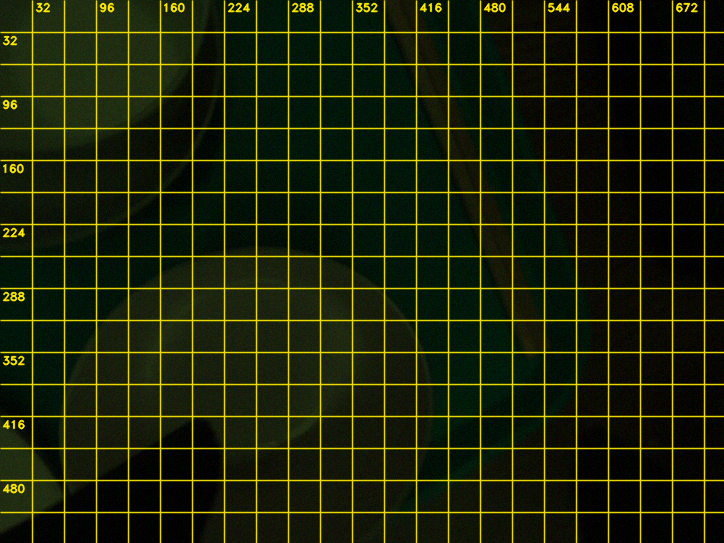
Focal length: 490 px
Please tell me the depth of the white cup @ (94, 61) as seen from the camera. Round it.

Approximately 19cm.

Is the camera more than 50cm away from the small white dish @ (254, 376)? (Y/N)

N.

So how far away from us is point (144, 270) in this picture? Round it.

Approximately 20cm.

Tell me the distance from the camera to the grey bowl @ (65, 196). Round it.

Approximately 17cm.

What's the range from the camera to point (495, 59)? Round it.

Approximately 20cm.

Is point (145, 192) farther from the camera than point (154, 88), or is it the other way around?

Point (154, 88).

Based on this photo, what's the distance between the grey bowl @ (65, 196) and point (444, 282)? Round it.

Approximately 15cm.

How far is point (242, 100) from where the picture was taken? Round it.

Approximately 20cm.

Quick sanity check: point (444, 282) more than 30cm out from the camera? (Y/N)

N.

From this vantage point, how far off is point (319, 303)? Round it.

Approximately 21cm.

